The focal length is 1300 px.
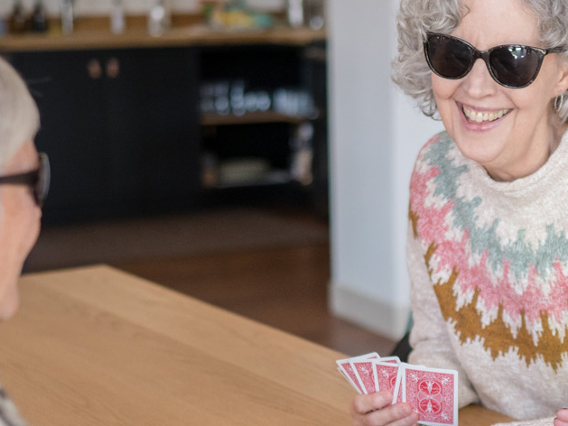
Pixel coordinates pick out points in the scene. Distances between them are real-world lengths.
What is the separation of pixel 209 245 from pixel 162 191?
68cm

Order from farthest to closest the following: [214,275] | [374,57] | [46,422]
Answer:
[214,275], [374,57], [46,422]

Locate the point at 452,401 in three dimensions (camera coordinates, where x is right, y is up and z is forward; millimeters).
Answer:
(204, -228, 1553)

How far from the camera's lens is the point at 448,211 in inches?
72.9

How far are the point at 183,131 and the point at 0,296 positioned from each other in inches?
218

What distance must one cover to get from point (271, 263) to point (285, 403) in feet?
13.2

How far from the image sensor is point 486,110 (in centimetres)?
172

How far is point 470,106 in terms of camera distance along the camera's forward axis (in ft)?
5.67

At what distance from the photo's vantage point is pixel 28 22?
6749mm

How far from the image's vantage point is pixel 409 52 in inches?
75.0

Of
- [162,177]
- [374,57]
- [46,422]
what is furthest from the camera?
[162,177]

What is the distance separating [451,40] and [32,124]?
29.9 inches

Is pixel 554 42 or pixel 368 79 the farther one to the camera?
pixel 368 79

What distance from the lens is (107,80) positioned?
641cm

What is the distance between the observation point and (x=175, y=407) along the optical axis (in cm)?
169

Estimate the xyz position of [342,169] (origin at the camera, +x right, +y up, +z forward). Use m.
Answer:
(0.22, 0.16, 4.81)

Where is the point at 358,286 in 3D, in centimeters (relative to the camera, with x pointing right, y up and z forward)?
(28, -27, 481)

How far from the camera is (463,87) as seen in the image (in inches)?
67.8

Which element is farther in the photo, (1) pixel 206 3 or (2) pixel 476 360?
(1) pixel 206 3

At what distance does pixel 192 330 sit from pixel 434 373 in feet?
1.96

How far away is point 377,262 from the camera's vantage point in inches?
184

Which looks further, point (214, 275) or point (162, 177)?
point (162, 177)

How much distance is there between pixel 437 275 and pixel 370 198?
2827mm
